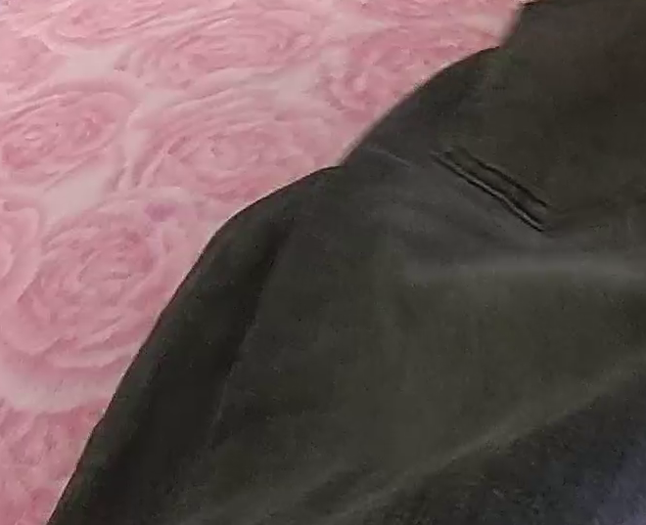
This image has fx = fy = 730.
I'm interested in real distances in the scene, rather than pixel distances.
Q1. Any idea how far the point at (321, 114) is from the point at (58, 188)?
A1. 15.4cm

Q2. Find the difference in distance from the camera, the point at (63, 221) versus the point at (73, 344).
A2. 6.6cm

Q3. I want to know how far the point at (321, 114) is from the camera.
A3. 38.3cm

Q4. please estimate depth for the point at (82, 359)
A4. 30.6cm

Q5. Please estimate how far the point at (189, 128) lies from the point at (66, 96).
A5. 13.4cm

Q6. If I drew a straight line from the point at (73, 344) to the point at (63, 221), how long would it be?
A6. 9.3cm

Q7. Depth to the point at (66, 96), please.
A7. 48.1cm

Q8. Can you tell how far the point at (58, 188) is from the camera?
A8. 40.2cm

